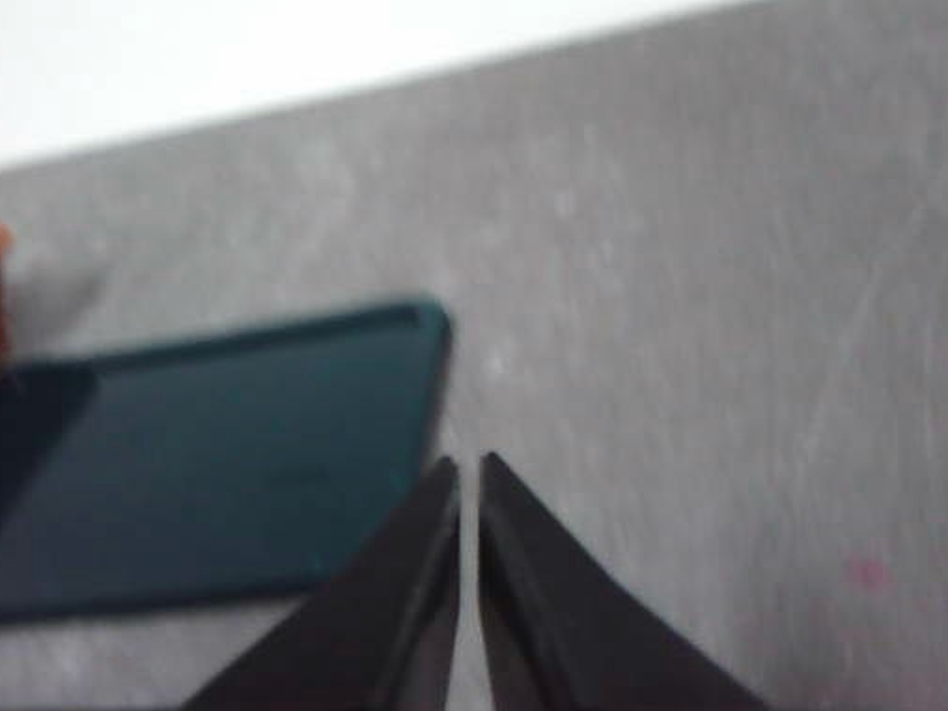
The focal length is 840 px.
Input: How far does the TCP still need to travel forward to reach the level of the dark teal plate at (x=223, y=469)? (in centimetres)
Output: 19 centimetres
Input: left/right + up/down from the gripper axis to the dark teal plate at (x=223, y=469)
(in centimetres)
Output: Left by 10 centimetres, down by 13 centimetres
